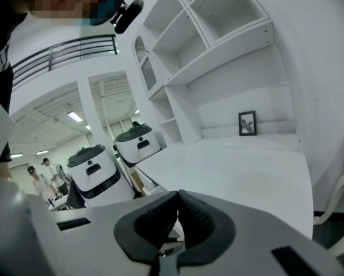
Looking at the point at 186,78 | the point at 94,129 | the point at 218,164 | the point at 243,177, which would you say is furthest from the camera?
the point at 94,129

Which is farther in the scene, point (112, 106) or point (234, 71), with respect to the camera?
point (112, 106)

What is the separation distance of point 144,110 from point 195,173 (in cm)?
162.5

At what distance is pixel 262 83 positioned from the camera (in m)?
0.418

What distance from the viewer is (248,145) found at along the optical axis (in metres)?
0.467

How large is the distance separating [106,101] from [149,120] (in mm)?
2697

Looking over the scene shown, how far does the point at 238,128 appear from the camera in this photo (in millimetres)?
627

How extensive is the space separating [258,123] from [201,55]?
1.749 ft

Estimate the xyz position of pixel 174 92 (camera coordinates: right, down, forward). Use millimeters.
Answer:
(21, -364, 767)

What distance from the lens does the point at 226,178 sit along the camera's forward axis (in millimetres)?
332

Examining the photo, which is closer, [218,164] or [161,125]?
[218,164]

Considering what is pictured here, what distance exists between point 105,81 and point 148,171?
2.632 meters

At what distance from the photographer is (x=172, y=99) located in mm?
757

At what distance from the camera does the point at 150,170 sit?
650 mm

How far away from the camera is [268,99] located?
424mm

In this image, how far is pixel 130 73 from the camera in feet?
5.580

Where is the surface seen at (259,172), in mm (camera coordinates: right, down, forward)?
(321, 124, 281)

